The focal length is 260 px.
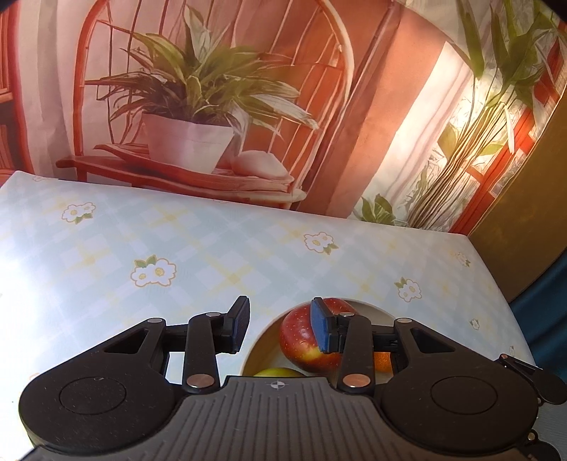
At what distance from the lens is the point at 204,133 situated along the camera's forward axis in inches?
12.98

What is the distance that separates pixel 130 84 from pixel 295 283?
0.323 m

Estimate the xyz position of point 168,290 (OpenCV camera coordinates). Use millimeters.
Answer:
(-98, 45, 217)

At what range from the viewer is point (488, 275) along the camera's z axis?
0.389 metres

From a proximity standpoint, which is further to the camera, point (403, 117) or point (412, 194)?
point (412, 194)

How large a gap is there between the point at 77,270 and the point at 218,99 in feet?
0.842

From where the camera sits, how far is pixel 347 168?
1.331 ft

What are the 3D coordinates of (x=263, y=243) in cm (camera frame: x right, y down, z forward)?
(-1.8, 0.4, 29.1)

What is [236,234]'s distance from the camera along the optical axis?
0.287 m

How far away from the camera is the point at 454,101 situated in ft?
1.026

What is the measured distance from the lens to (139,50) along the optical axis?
0.749 ft

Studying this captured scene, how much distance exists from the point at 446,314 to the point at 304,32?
39.4 cm

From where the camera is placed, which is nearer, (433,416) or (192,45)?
(433,416)

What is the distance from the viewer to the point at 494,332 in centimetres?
28.8

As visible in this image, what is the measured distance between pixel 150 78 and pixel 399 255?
410 mm

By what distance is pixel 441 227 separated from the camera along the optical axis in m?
0.524

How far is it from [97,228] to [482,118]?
0.595 metres

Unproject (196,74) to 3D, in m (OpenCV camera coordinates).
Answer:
(-0.103, -0.202, 0.269)

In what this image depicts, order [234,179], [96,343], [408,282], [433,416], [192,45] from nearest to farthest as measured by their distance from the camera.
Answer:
1. [433,416]
2. [96,343]
3. [192,45]
4. [408,282]
5. [234,179]

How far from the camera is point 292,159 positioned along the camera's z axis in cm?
38.0

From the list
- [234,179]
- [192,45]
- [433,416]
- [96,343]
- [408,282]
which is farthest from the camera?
[234,179]

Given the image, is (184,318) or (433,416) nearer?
(433,416)

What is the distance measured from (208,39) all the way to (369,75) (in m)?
0.209
